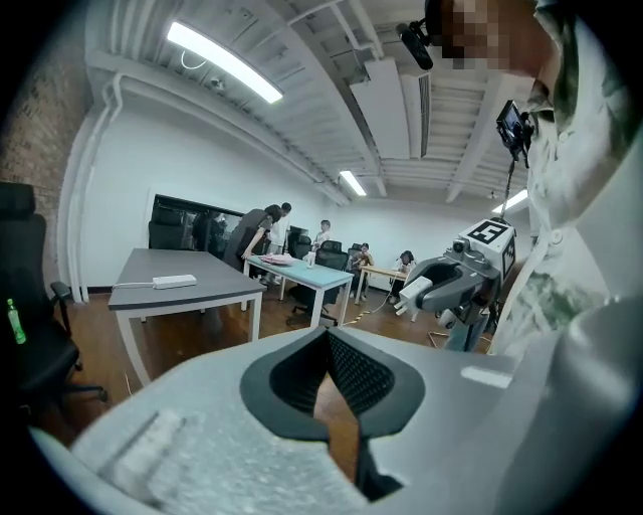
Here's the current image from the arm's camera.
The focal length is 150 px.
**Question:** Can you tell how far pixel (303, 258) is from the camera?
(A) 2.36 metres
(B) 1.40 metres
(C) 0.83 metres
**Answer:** A

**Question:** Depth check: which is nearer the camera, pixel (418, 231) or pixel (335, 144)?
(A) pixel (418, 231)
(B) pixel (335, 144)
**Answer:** B

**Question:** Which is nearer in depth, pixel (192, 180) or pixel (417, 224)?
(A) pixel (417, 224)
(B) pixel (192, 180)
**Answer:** B

